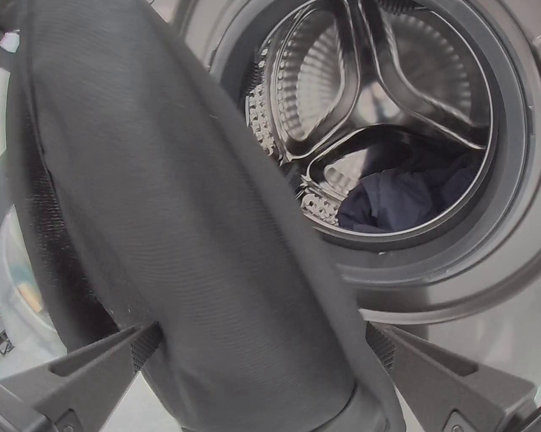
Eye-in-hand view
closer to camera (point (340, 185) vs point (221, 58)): point (221, 58)
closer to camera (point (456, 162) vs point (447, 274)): point (447, 274)
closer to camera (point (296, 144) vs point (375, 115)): point (375, 115)
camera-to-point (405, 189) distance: 30.8 centimeters
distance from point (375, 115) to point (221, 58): 32.2 centimeters
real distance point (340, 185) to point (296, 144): 15.1 centimeters
